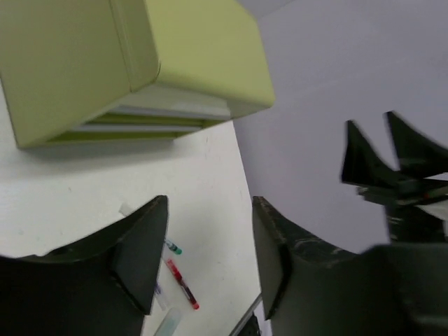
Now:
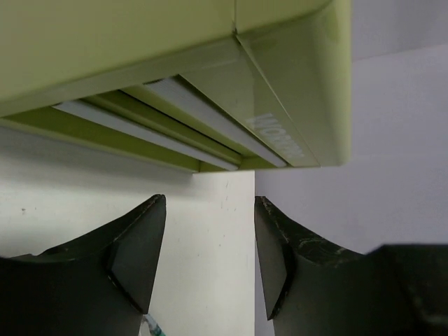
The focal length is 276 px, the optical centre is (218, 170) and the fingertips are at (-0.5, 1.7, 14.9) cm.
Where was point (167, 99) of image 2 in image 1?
[130, 112]
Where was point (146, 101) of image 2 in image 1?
[121, 114]
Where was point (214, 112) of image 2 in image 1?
[163, 110]
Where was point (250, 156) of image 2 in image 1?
[207, 117]
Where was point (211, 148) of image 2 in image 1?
[178, 122]
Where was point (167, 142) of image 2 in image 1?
[147, 127]
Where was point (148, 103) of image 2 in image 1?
[123, 114]
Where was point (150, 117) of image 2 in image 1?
[130, 119]
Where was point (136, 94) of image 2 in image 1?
[112, 113]
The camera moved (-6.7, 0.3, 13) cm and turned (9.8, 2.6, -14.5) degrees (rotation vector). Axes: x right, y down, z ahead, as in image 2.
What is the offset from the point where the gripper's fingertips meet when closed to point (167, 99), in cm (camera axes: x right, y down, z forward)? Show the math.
In image 1: (130, 112)
Lens distortion: small
Corrected for the turn = (130, 112) rotated by (-9.8, -2.6, 14.5) degrees = (130, 138)
Disparity in y = 138 - 99 = 39 px
Pixels from centre = 138 - 170 = -32 px
Depth = (focal length * move down - pixels from centre * move ahead) / disparity = (276 * 0.3 - (-32) * 13) / 39 = (82.8 - (-416)) / 39 = 498.8 / 39 = 12.8 cm
Right of the camera = (x - centre x) * depth / focal length = (167 - 218) * 12.8 / 276 = -2.4 cm
Down from the camera = (y - centre y) * depth / focal length = (99 - 170) * 12.8 / 276 = -3.3 cm
From the fingertips = (right, down, depth) - fingertips = (-2.4, -3.3, 12.8) - (-0.5, 1.7, 14.9) = (-1.9, -5.0, -2.1) cm
Would the fingertips close on that exact spot? no
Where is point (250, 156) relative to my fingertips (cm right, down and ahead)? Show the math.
In image 1: (207, 117)
Lens distortion: small
Corrected for the turn = (207, 117) rotated by (-9.8, -2.6, 14.5) degrees = (202, 162)
Disparity in x = 202 - 250 = -48 px
Pixels from centre = 202 - 218 = -16 px
Depth = (focal length * move right - pixels from centre * move ahead) / disparity = (276 * (-6.7) - (-16) * 13) / (-48) = (-1849.2 - (-208)) / (-48) = -1641.2 / (-48) = 34.2 cm
Right of the camera = (x - centre x) * depth / focal length = (250 - 218) * 34.2 / 276 = 4.0 cm
Down from the camera = (y - centre y) * depth / focal length = (156 - 170) * 34.2 / 276 = -1.7 cm
From the fingertips = (right, down, depth) - fingertips = (4.0, -1.7, 34.2) - (-0.5, 1.7, 14.9) = (4.5, -3.4, 19.3) cm
Would the fingertips close on that exact spot? no
